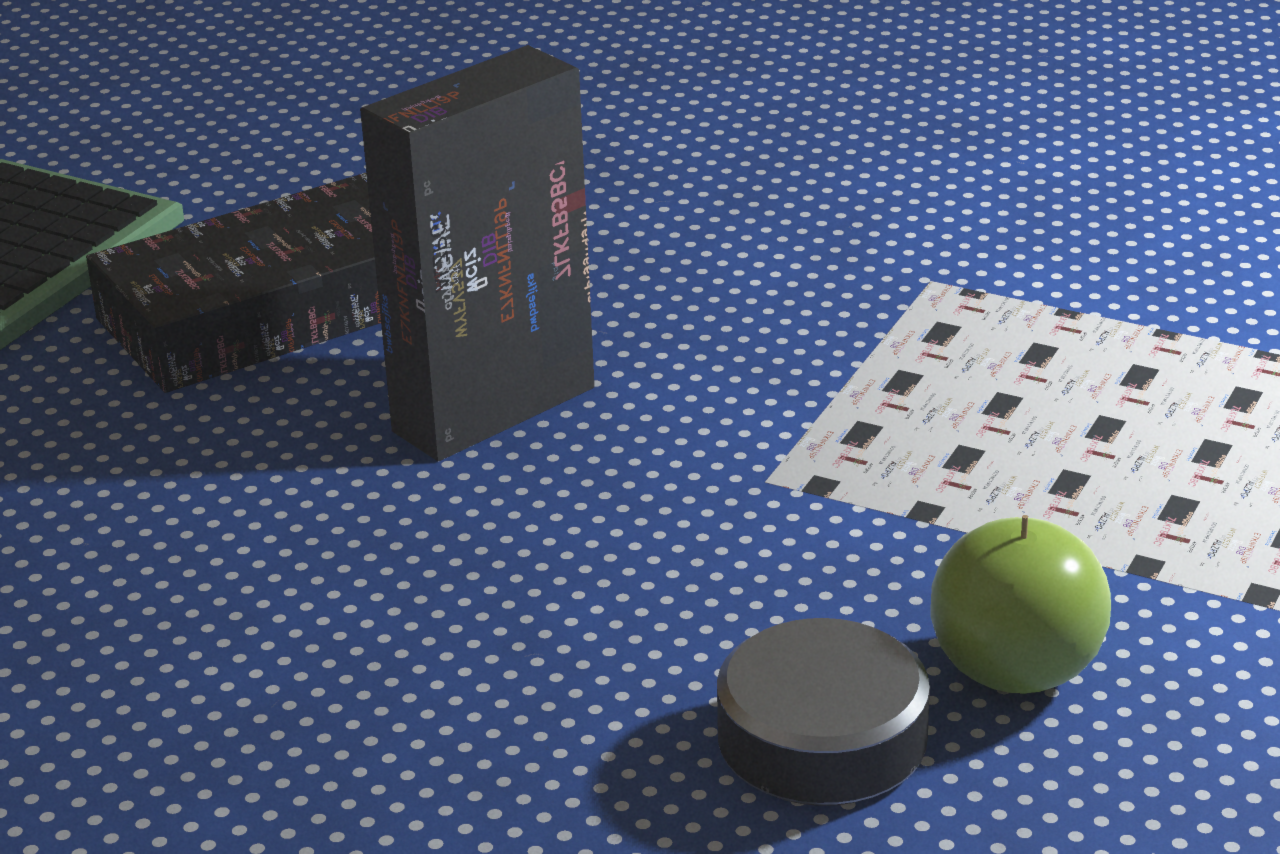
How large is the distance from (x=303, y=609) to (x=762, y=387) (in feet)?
0.898

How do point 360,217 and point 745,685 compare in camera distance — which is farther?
point 360,217

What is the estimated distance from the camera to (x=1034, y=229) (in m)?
1.434

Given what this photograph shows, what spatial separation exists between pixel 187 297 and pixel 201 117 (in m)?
0.296

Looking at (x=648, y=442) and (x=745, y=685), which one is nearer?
(x=745, y=685)

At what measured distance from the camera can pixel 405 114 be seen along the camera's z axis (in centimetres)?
117.9

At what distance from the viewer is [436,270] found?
1206 mm

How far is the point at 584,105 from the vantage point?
1585 millimetres

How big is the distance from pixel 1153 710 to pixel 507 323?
1.189ft

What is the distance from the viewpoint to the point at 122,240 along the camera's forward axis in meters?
1.429

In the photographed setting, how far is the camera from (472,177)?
1198 mm

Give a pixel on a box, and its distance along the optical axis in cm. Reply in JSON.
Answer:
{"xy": [480, 248], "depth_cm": 121.9}

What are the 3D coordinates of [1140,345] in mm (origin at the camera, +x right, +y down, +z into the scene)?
(253, -41, 1327)

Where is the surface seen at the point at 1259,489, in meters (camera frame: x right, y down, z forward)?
(0.286, 0.029, 1.214)

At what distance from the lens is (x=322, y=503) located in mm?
1230

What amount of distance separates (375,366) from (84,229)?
0.691 ft

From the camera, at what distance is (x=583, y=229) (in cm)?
125.9

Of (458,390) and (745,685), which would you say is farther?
(458,390)
